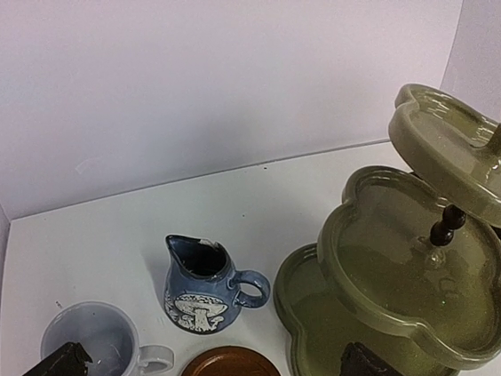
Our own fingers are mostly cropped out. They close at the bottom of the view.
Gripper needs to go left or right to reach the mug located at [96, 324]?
Left
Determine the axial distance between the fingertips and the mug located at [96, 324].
12.2 cm
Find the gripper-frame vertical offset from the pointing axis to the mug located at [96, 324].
Down: 12.0 cm
